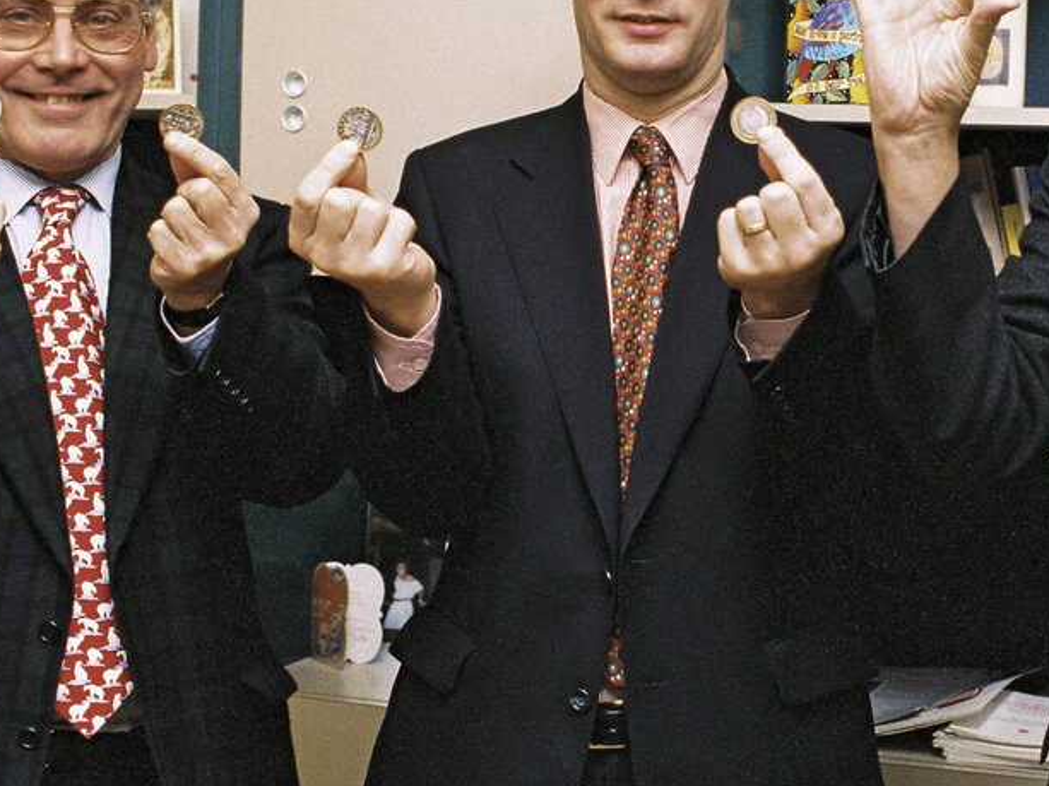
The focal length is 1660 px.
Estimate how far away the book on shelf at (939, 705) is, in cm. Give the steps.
Edges: (874, 683), (1028, 673)
Physical span ≈ 22.4 cm
Span in pixels = √((1028 − 874)² + (683 − 673)²) = 154 px
Distance from the camera = focal length × physical span / span in pixels = 1660 × 22.4 / 154 = 241.5 cm
